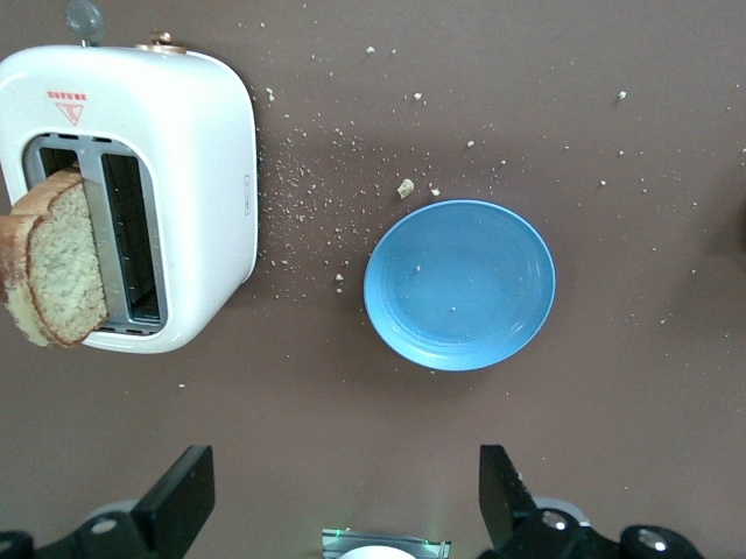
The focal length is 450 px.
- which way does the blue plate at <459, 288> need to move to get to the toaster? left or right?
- left
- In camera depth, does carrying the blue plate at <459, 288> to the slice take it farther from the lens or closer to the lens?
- closer
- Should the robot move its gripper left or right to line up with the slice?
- left
